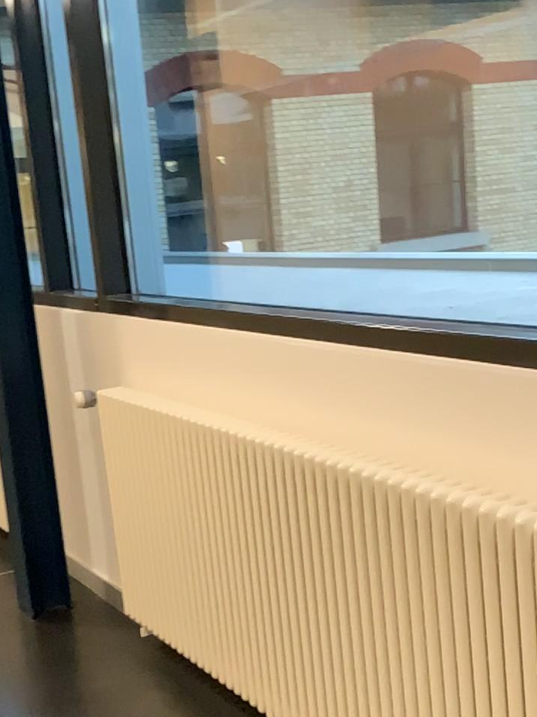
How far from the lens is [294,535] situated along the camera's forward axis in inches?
105

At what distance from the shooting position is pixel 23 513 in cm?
400

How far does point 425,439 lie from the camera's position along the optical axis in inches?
93.5

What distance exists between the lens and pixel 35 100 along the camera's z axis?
4.33 meters

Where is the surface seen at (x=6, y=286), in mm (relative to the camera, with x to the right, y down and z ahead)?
(-859, -234, 3929)

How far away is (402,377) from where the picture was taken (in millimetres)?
2424

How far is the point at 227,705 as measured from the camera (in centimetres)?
328

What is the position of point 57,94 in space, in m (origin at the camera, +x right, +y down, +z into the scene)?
(-0.69, -0.86, 3.95)

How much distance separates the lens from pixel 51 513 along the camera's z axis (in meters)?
4.06

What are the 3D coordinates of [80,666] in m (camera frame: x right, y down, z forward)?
(-0.58, 0.95, 3.65)

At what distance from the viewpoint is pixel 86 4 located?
12.6 ft

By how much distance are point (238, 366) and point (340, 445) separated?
0.53 metres

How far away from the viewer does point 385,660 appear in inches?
94.8
